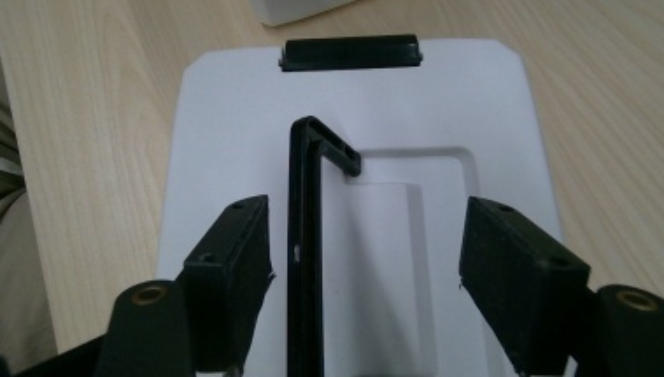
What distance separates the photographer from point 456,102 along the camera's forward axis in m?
0.182

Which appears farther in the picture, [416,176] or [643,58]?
[643,58]

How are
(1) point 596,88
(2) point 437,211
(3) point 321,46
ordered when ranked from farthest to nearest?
(1) point 596,88, (3) point 321,46, (2) point 437,211

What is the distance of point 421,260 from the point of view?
0.162 m

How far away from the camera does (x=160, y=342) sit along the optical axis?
5.8cm

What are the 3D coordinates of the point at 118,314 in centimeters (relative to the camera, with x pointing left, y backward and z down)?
(3.6, -6.3, 2.1)

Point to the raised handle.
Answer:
[307, 291]

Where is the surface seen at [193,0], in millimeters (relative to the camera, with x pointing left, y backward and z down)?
(89, -244, -120)

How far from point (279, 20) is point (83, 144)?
13.4cm

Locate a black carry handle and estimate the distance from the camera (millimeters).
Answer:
[307,265], 102 millimeters

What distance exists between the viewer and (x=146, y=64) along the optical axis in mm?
231

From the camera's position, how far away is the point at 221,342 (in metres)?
0.075

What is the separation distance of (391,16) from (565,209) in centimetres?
14.8

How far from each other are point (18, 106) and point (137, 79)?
0.073 metres

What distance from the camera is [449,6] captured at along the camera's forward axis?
23.6 centimetres

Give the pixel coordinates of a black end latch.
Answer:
[351,53]

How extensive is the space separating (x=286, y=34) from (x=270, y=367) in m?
0.186

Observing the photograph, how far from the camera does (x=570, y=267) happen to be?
0.068 metres

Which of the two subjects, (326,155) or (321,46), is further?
(321,46)

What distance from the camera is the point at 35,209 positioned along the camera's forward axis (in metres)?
0.204
